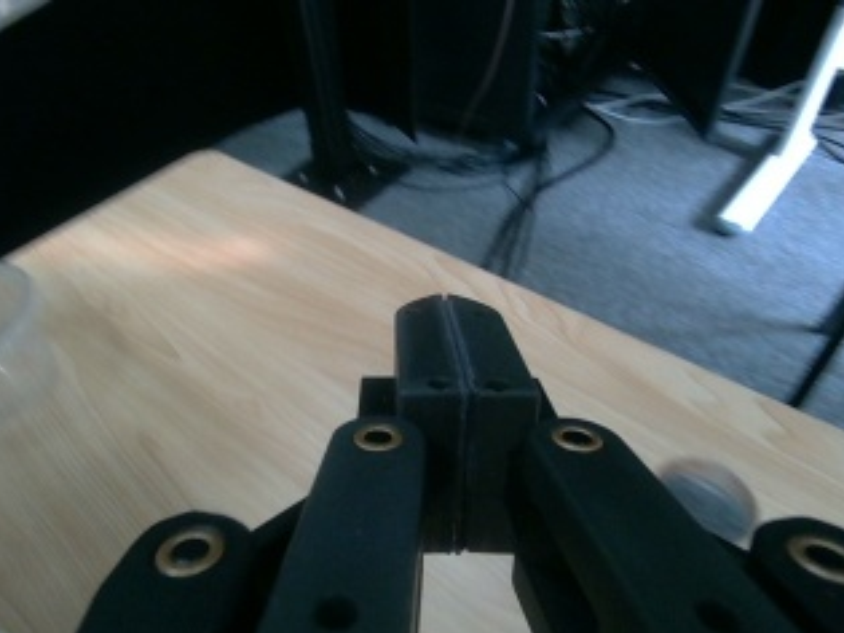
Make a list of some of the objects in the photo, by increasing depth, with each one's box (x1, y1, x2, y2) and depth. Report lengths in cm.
- clear plastic cup: [659, 459, 758, 544], 29.9 cm
- black computer tower: [410, 0, 552, 142], 145.8 cm

